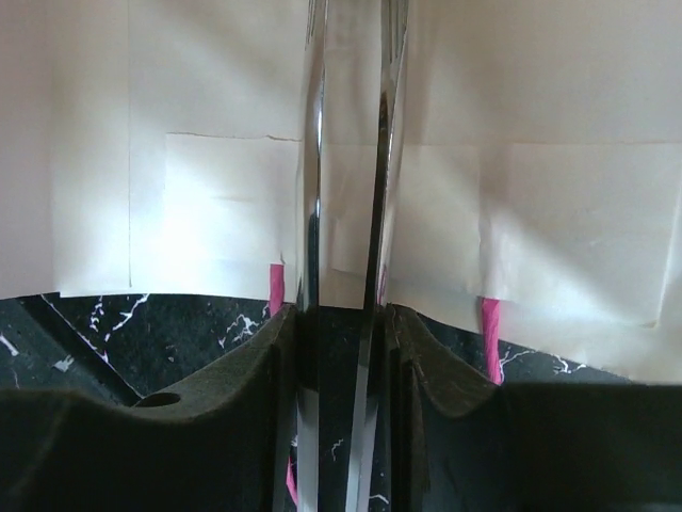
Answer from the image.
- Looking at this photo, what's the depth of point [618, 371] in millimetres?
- approx. 136 millimetres
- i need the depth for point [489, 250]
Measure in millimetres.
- approx. 140 millimetres
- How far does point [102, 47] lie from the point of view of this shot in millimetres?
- approx. 160 millimetres
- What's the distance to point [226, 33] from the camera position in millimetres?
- approx. 150 millimetres
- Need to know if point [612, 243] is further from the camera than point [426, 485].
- yep
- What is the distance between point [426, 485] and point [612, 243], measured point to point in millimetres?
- approx. 105 millimetres
